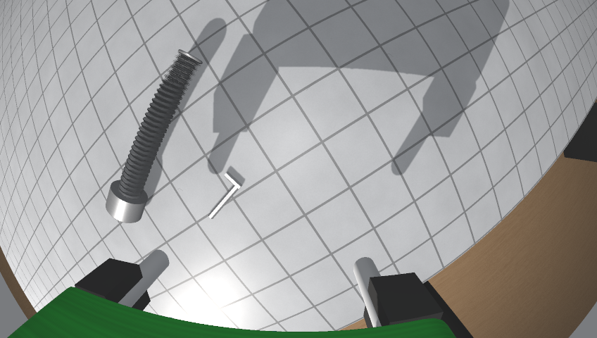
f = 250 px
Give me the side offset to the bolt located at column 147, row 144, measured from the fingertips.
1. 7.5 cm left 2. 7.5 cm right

1.

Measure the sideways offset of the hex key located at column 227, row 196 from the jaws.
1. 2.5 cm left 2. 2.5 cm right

1.

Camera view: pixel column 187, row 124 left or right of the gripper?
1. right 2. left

2.

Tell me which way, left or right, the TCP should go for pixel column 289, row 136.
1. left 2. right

2.

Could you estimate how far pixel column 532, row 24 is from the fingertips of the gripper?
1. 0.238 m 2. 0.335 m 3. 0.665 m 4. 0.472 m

2.

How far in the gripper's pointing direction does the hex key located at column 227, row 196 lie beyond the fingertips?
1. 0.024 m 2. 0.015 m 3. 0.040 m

3.

